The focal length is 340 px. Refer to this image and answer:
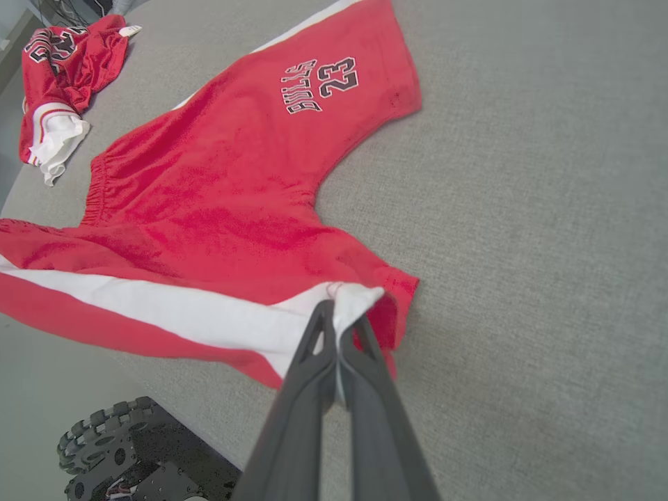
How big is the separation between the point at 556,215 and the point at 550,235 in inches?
0.47

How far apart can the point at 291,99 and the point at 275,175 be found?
0.069 m

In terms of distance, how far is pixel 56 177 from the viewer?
0.431 m

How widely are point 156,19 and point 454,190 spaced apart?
0.534 metres

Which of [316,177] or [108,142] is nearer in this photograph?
[316,177]

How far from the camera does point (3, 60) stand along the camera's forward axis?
78.70 inches

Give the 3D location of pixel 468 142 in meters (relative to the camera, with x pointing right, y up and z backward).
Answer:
(0.083, 0.066, -0.218)

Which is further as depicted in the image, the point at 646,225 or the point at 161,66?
the point at 161,66

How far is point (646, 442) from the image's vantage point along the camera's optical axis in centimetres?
13.5

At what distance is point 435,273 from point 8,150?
2.160m

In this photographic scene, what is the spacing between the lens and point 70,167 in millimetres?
423

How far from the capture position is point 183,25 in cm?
45.5

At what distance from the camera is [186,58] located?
40.3 cm

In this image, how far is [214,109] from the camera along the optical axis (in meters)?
0.319

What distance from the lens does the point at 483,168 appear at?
20.7cm

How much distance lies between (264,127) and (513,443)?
0.270 m

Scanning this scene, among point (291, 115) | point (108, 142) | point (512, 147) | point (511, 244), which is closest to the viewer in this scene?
point (511, 244)

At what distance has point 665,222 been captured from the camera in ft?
0.531

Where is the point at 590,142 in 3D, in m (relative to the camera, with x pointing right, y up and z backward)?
(0.140, 0.059, -0.190)

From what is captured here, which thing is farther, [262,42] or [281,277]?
[262,42]

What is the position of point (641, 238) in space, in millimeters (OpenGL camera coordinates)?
(148, 6, -163)

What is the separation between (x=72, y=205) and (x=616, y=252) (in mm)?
493

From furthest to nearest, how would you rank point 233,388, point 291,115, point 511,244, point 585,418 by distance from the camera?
point 291,115 > point 233,388 > point 511,244 > point 585,418
